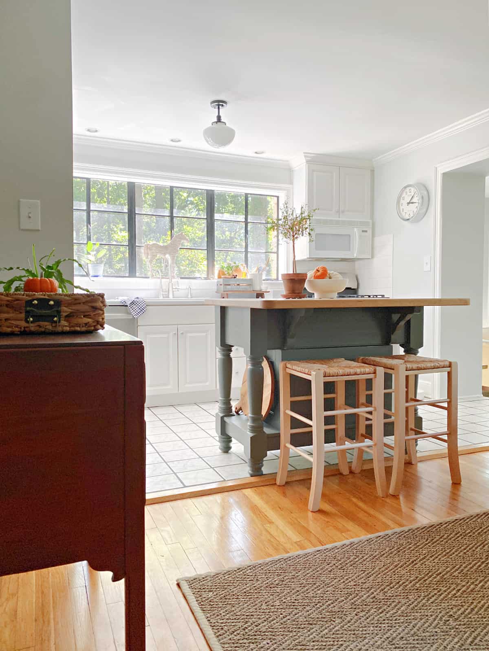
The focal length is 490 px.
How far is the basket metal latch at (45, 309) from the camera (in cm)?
112.7
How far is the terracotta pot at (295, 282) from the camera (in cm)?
273.2
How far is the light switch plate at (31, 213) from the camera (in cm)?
186.0
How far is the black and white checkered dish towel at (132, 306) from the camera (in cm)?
416.0
